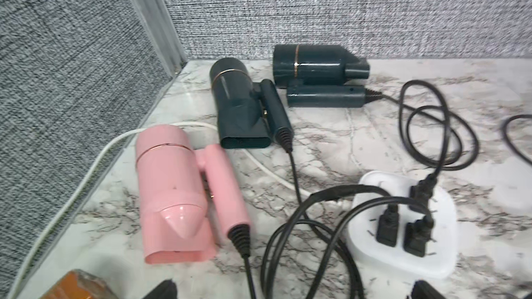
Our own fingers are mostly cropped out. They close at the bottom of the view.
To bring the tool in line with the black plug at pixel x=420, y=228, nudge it right.
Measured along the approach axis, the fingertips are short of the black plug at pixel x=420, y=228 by 3.5 in.
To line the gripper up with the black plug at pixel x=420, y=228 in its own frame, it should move 4.3 in to the right and 2.0 in down.
